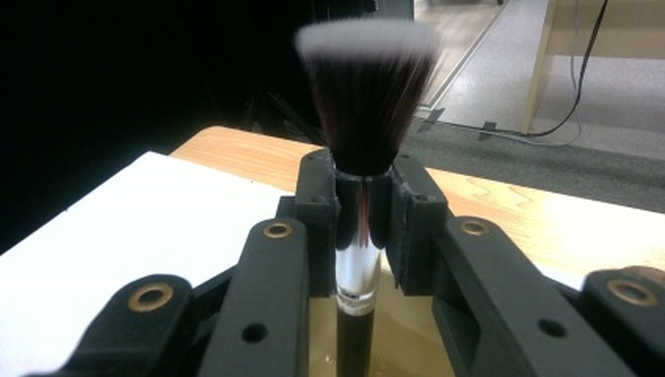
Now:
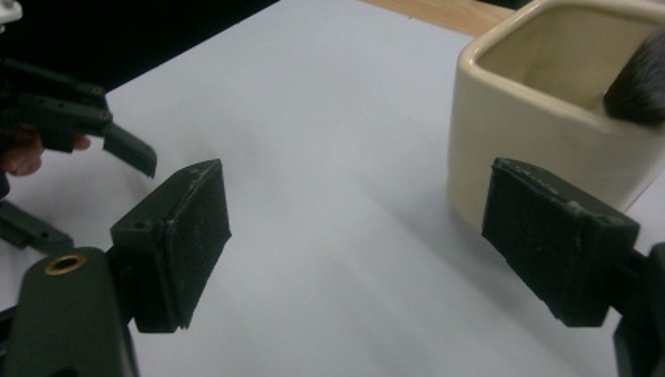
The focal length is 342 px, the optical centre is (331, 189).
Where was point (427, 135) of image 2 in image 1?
hidden
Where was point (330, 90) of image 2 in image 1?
hidden
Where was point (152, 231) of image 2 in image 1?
on the gripper
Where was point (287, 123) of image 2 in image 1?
hidden
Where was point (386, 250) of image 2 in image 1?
out of view
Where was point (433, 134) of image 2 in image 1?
hidden
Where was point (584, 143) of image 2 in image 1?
out of view
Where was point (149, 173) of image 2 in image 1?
out of view
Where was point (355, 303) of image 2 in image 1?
out of view
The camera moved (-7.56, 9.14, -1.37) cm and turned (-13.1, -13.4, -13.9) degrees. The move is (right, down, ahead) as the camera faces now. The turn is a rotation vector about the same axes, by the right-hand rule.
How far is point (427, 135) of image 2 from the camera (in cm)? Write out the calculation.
Match in image 1: hidden, so can't triangulate
Estimated depth ≈ 27.1 cm
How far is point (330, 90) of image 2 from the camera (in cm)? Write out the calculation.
Match in image 1: hidden, so can't triangulate
Estimated depth ≈ 33.5 cm
